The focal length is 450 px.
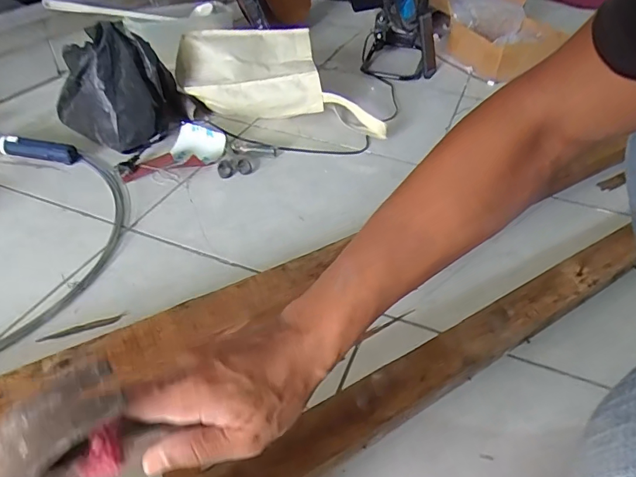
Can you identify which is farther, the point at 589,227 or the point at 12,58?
the point at 12,58

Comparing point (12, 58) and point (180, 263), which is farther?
point (12, 58)

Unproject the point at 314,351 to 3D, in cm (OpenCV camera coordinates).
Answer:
(-0.2, 7.6, 30.6)

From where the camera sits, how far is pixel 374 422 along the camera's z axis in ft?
1.35

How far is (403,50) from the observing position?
51.93 inches

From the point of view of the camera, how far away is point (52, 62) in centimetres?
104.7

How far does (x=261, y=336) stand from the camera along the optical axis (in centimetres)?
31.0

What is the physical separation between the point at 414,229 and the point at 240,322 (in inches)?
9.37

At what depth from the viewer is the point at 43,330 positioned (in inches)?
21.93

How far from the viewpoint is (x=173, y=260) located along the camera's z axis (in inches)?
25.94

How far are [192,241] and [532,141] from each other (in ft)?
1.70

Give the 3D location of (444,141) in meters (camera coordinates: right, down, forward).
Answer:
(0.095, -0.073, 0.343)

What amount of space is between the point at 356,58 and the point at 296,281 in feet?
3.10

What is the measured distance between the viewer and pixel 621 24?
0.26 meters

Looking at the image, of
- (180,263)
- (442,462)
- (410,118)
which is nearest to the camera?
(442,462)

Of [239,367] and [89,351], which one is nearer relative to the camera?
[239,367]

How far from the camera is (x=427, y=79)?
1226mm

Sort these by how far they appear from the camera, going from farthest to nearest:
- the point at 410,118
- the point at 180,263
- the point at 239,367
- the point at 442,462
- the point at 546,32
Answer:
1. the point at 546,32
2. the point at 410,118
3. the point at 180,263
4. the point at 442,462
5. the point at 239,367

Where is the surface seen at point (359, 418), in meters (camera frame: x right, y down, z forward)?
(0.037, 0.162, 0.410)

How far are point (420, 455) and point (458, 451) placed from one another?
4.1 cm

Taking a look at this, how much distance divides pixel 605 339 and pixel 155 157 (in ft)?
2.57

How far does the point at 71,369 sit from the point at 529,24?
157.9 centimetres

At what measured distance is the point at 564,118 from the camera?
0.949 ft
